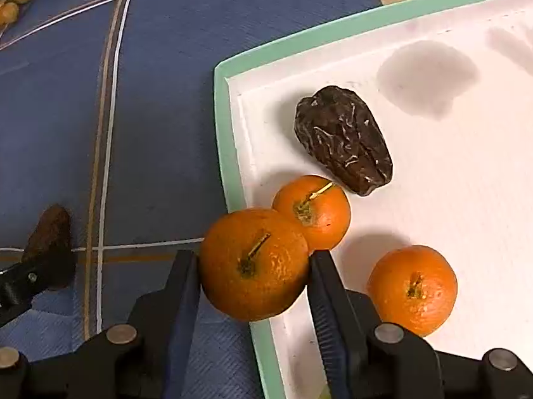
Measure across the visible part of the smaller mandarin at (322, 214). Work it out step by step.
Physical size ≈ 3.4 cm
Endpoints: (290, 181), (343, 237)
Apparent size = sqrt((343 - 290)^2 + (237 - 181)^2) = 77 px
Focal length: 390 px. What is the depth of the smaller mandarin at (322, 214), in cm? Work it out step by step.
Distance = focal length * physical size / apparent size = 390 * 3.4 / 77 = 17.2 cm
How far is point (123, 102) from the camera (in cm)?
26.2
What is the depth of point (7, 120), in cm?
30.1
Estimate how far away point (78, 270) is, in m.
0.221
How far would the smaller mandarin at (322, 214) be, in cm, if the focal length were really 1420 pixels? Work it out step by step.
Distance = focal length * physical size / apparent size = 1420 * 3.4 / 77 = 62.7 cm
